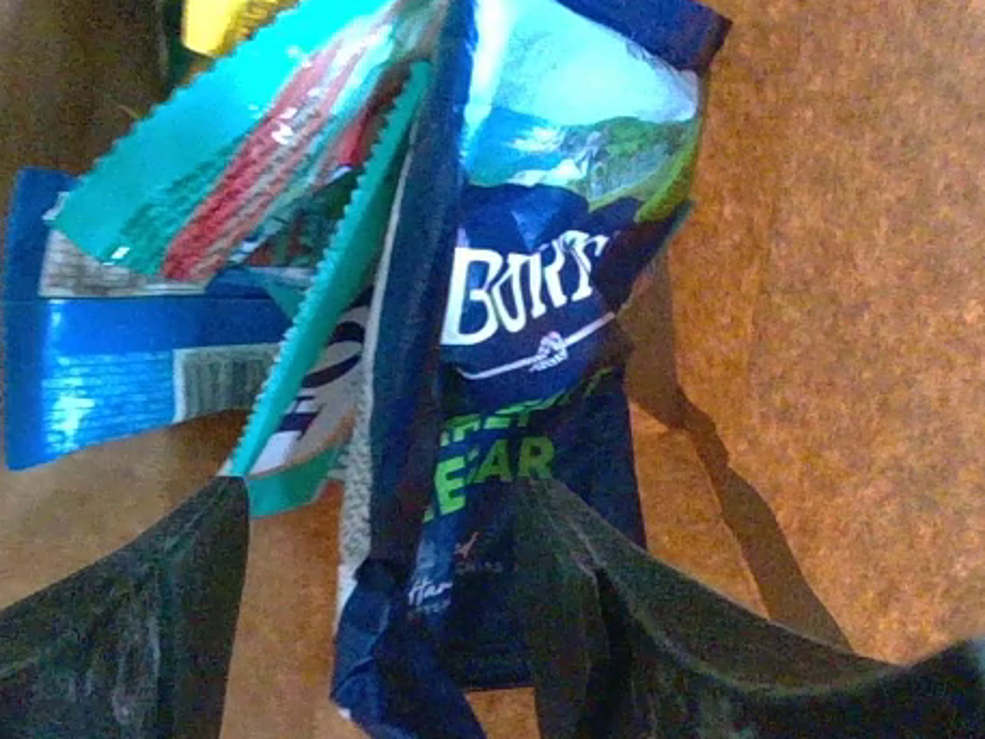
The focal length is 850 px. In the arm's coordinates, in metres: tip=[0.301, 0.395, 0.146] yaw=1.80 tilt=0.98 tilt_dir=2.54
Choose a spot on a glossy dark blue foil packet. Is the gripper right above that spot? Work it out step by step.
Glossy dark blue foil packet: pixel (526, 335)
Spot straight below the gripper: (148, 399)
Offset right in the picture ≈ 0.040 m
Offset up in the picture ≈ 0.021 m
Picture right, in the arm's axes = (cos(yaw), sin(yaw)) = (cos(1.80), sin(1.80)) = (-0.227, 0.974)
Picture up, in the arm's axes = (-sin(yaw), cos(yaw)) = (-0.974, -0.227)
Move = offset right × picture right + offset up × picture up = 0.040 × (-0.227, 0.974) + 0.021 × (-0.974, -0.227) = (-0.030, 0.034) m
New position = tip + move = (0.301, 0.395) + (-0.030, 0.034) = (0.271, 0.429) m
Distance to move = √((-0.030)² + 0.034²) = 0.045 m
Lined up (within 0.02 m)? 0.045 ≥ 0.02, so no
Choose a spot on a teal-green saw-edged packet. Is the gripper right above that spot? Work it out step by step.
Teal-green saw-edged packet: pixel (242, 162)
Spot straight below the gripper: (148, 399)
Offset right in the picture ≈ -0.005 m (measured in the arm's xy plane; from this camera angle, the point appears right of the landing spot)
Offset up in the picture ≈ 0.055 m
Picture right, in the arm's axes = (cos(yaw), sin(yaw)) = (cos(1.80), sin(1.80)) = (-0.227, 0.974)
Picture up, in the arm's axes = (-sin(yaw), cos(yaw)) = (-0.974, -0.227)
Move = offset right × picture right + offset up × picture up = -0.005 × (-0.227, 0.974) + 0.055 × (-0.974, -0.227) = (-0.052, -0.017) m
New position = tip + move = (0.301, 0.395) + (-0.052, -0.017) = (0.249, 0.378) m
Distance to move = √((-0.052)² + (-0.017)²) = 0.055 m
Lined up (within 0.02 m)? 0.055 ≥ 0.02, so no
